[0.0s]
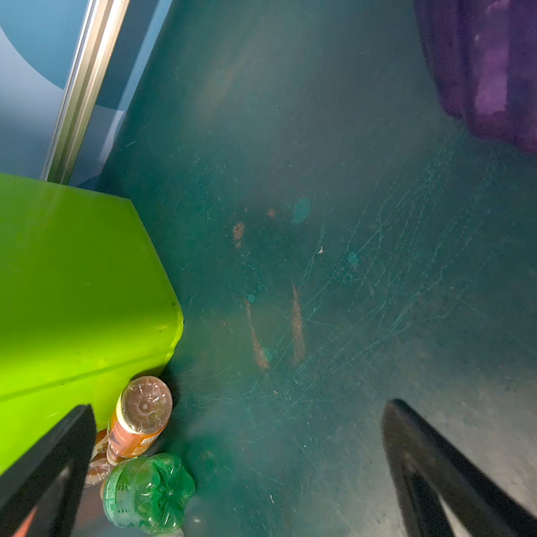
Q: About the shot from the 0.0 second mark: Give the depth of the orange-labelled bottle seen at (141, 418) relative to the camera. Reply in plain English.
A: The camera is 0.307 m from the orange-labelled bottle seen at (141, 418).
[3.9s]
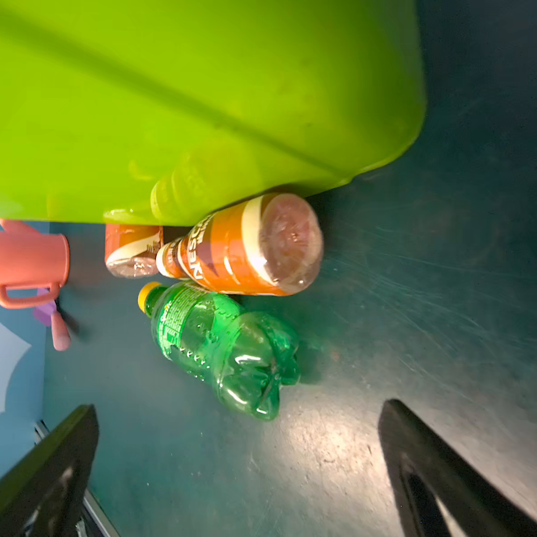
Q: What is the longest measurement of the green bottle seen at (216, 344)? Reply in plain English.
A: It's 0.117 m long.
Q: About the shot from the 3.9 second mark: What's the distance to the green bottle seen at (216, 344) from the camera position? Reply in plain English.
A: Roughly 0.192 m from the viewpoint.
